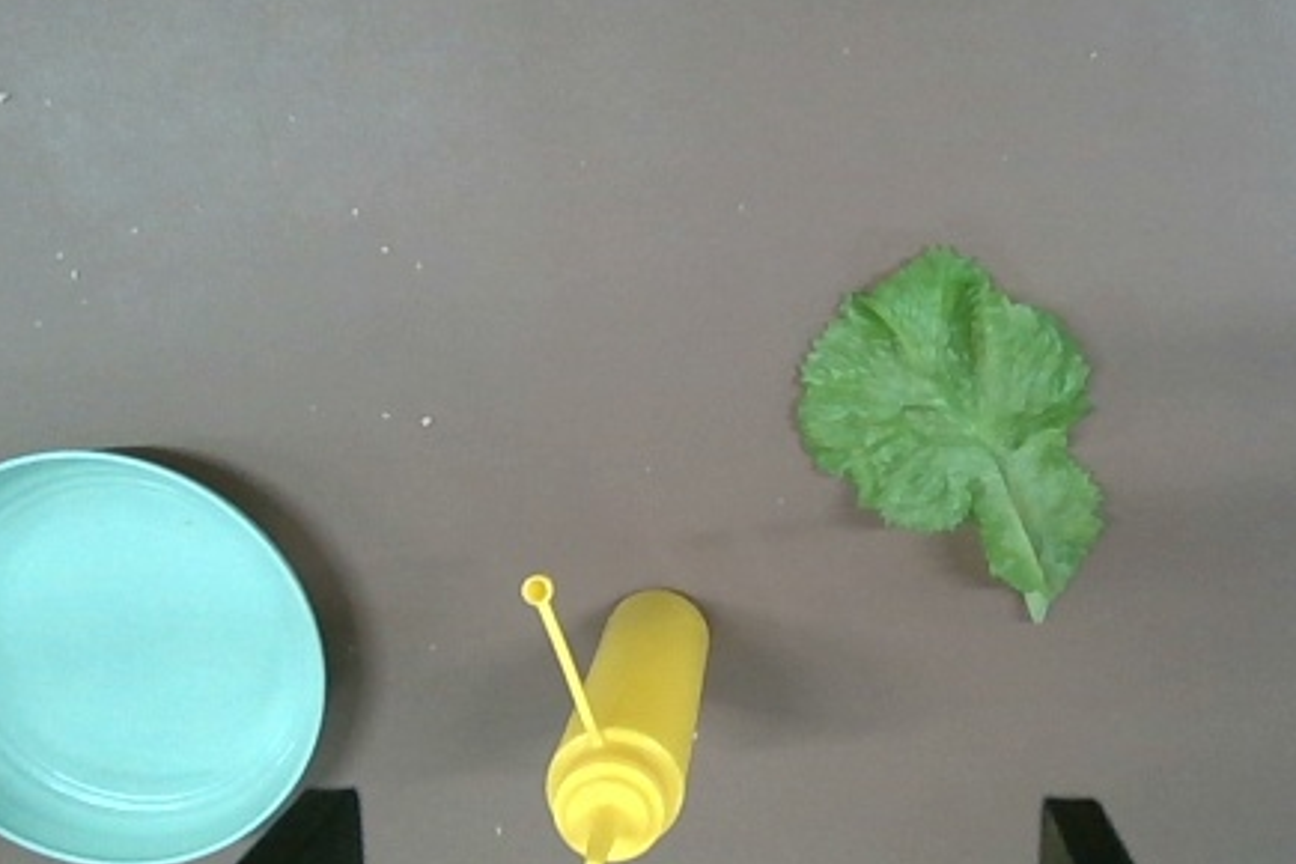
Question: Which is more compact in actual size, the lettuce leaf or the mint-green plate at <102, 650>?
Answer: The lettuce leaf.

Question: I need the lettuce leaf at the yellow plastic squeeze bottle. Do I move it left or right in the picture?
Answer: Left.

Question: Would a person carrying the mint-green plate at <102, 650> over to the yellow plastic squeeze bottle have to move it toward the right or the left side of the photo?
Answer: Right.

